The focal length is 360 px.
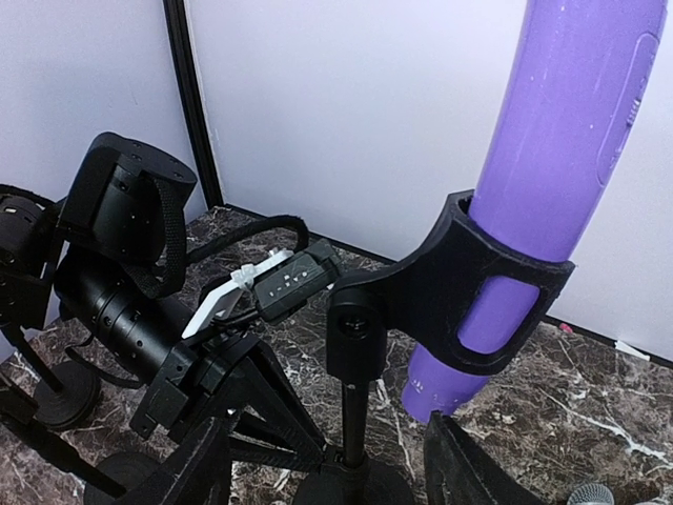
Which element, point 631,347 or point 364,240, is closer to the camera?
point 631,347

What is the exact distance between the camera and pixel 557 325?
0.443m

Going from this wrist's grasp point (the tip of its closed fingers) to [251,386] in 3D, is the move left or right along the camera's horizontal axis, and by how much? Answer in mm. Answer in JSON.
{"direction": "left", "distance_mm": 40}

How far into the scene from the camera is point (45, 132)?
44.2 centimetres

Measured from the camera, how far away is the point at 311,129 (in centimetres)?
54.9

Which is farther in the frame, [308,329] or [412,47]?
[308,329]

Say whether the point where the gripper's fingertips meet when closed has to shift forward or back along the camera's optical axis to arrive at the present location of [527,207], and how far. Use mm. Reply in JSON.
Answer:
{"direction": "back", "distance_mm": 17}

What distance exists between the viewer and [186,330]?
18.1 cm

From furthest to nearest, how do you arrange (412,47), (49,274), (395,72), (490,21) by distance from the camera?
(395,72) > (412,47) > (490,21) > (49,274)

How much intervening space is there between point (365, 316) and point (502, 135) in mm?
67

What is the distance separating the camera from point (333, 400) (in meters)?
0.380

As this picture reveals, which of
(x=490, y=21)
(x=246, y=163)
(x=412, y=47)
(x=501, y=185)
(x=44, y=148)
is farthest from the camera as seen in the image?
(x=246, y=163)

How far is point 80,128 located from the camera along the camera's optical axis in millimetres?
494

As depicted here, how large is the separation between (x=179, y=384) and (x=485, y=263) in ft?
0.479

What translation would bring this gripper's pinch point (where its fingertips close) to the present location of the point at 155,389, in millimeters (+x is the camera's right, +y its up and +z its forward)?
(-86, -16, 64)

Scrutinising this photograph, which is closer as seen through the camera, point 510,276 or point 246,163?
point 510,276

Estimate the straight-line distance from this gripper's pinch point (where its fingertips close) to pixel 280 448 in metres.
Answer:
0.142

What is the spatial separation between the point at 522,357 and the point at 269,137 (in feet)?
1.728

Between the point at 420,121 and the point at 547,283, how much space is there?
40.6 cm

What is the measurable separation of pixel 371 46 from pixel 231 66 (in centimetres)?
27.8

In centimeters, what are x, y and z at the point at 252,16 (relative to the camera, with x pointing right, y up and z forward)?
(-11.8, 37.8, 48.3)

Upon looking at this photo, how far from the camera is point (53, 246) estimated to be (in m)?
0.166

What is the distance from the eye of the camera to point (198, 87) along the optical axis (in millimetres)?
641

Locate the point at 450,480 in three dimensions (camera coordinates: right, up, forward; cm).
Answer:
(3.1, -5.8, 7.6)

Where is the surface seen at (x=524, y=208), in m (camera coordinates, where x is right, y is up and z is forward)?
(0.047, 0.011, 0.077)

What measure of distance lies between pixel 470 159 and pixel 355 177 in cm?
18.5

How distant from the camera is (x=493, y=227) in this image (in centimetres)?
8.5
